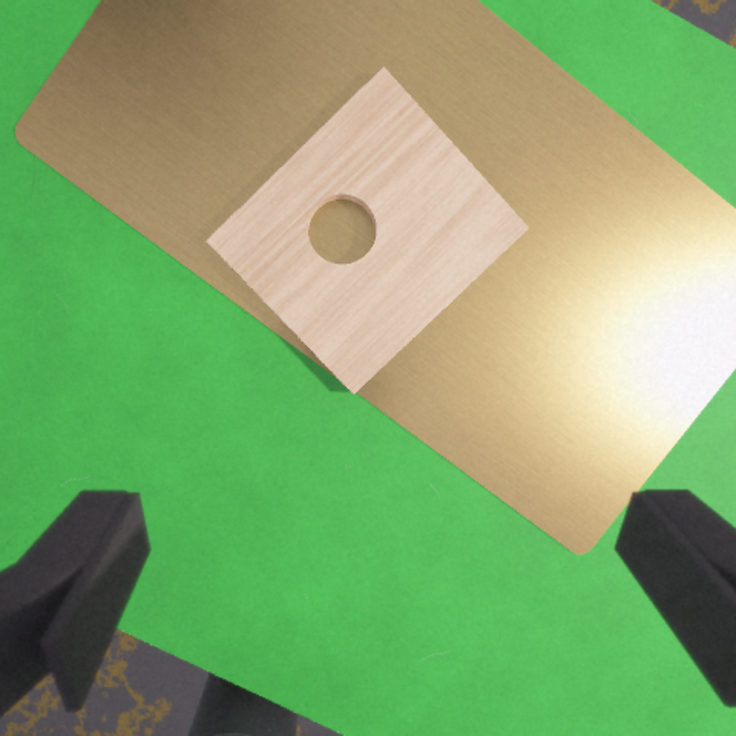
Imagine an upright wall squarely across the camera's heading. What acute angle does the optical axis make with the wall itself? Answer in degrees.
6 degrees

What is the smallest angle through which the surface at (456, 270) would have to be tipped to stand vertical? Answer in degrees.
90 degrees

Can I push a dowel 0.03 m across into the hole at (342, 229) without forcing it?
Yep

